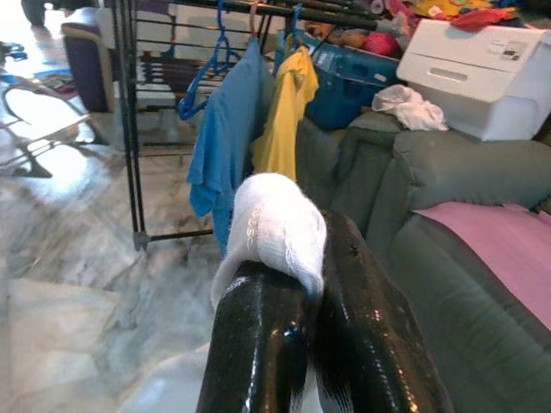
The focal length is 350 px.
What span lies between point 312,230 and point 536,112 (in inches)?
52.63

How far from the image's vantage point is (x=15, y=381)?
0.841 metres

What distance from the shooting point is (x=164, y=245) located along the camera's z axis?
1271 millimetres

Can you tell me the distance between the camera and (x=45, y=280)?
3.521 ft

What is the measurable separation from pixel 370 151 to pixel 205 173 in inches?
27.11

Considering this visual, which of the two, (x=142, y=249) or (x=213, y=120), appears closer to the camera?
(x=213, y=120)

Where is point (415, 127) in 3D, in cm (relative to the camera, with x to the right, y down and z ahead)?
(39.2, -22.3, 99.3)

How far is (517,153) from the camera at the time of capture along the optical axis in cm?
103.9

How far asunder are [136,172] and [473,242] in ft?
3.287

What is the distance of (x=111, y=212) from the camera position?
1376mm

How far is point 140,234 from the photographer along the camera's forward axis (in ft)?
3.927

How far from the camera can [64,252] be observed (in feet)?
3.855

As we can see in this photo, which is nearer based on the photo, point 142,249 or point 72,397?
point 72,397

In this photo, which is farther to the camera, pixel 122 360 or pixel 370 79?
pixel 370 79

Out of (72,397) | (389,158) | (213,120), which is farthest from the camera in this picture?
(389,158)

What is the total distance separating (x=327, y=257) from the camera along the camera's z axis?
0.223 ft

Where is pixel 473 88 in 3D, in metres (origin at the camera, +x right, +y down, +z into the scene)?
(0.552, -0.331, 0.976)

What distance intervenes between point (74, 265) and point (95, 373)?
0.404 metres

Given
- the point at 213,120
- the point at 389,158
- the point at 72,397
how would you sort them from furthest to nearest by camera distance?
the point at 389,158 > the point at 72,397 > the point at 213,120

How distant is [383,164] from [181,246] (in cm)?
76.3

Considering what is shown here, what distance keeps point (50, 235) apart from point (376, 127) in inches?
46.13

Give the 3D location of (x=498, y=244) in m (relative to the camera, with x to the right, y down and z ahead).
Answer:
(0.518, 0.092, 0.816)

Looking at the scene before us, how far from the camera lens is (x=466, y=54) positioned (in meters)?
1.003
